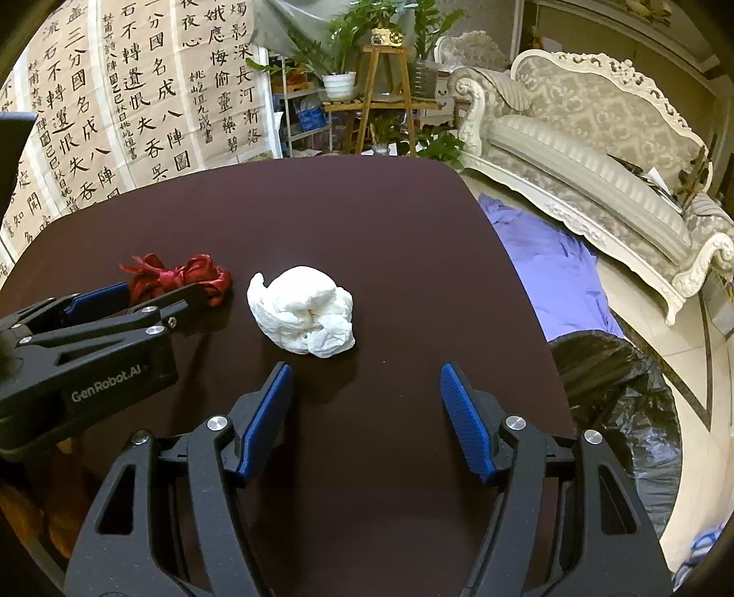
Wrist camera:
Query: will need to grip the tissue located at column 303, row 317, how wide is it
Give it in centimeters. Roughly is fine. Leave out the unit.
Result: 5
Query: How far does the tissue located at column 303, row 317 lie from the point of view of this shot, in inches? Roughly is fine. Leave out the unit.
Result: 5
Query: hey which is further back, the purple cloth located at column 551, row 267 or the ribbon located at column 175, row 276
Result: purple cloth
